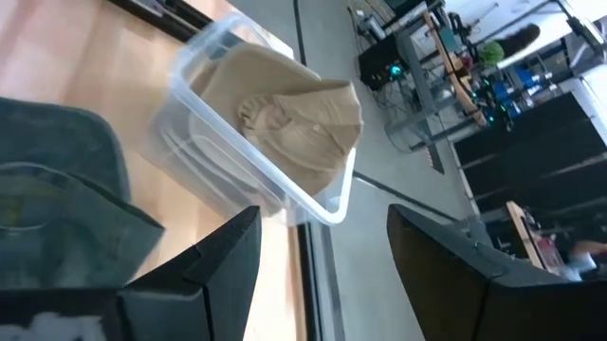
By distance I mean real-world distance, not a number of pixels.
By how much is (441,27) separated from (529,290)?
412.4 centimetres

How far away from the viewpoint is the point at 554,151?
4022mm

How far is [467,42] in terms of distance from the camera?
11.420 feet

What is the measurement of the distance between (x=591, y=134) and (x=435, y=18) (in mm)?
2460

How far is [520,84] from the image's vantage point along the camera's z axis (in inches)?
157.43

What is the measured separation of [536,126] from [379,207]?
314.7cm

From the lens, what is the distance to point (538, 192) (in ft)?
13.258

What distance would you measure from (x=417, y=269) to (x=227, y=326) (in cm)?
5.2

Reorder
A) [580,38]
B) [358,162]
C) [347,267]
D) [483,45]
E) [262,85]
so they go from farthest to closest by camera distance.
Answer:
[580,38] > [483,45] > [358,162] > [347,267] > [262,85]

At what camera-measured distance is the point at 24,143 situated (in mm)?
291

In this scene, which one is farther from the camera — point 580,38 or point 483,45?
point 580,38

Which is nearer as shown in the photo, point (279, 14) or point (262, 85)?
point (262, 85)

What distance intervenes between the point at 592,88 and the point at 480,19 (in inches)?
64.34

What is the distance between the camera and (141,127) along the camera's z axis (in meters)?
0.394

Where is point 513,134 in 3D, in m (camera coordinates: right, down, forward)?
(3.055, -0.500, 4.387)

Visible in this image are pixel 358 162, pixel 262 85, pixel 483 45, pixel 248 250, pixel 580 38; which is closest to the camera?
pixel 248 250

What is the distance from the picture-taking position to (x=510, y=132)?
173.68 inches

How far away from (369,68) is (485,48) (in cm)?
116.9

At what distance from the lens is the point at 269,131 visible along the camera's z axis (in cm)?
41.5

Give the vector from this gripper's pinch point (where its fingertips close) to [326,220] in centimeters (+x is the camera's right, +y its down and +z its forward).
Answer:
(1.9, 4.0, 25.1)

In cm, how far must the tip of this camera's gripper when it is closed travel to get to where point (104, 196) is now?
26.3

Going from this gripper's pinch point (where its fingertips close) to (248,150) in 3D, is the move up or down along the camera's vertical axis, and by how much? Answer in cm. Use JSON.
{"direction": "up", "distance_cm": 3.8}

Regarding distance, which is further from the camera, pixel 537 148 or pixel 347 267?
pixel 537 148

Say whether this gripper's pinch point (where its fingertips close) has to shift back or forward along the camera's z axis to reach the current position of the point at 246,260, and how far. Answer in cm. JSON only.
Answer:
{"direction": "back", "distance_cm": 2.6}

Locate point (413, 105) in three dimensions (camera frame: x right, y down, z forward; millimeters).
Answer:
(1392, -798, 3822)

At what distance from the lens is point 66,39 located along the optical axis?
367 millimetres

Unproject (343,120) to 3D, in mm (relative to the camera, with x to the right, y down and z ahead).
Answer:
(53, -61, 384)
